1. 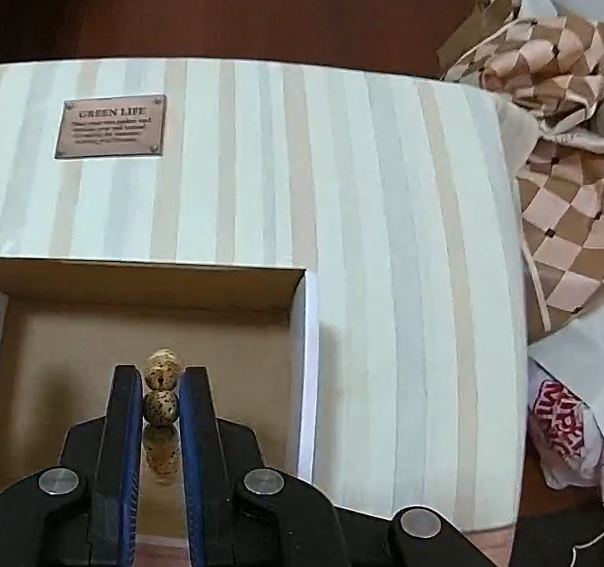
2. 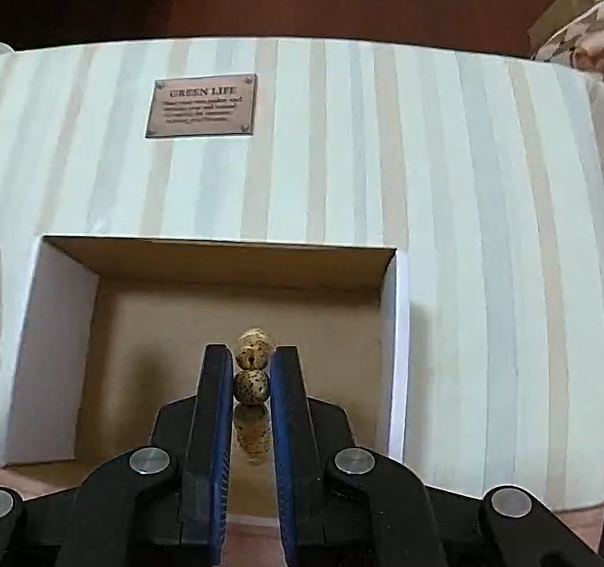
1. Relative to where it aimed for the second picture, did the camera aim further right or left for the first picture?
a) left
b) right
b
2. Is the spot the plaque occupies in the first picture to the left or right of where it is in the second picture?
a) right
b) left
b
